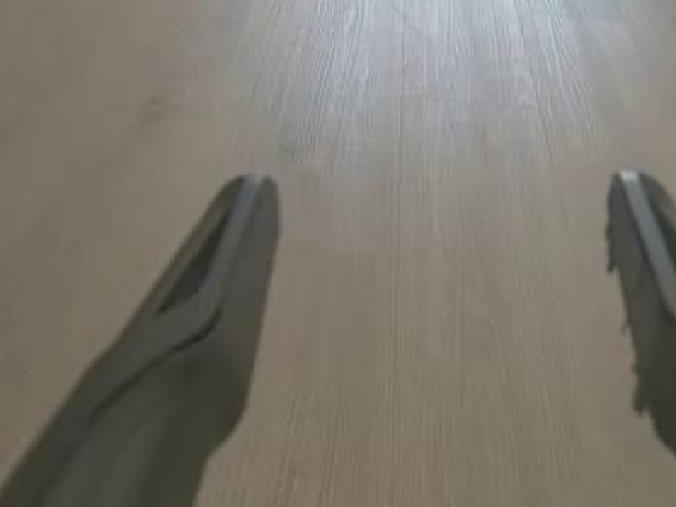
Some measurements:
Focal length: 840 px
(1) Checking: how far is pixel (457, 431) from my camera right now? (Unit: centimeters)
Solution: Approximately 70.0cm
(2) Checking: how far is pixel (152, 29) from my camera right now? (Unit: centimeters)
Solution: Approximately 117.5cm
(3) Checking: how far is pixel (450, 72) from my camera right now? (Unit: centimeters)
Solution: Approximately 112.6cm
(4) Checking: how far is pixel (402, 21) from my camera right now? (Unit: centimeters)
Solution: Approximately 123.9cm
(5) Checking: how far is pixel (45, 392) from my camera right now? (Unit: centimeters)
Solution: Approximately 72.2cm
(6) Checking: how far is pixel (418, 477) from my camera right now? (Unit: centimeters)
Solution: Approximately 67.1cm
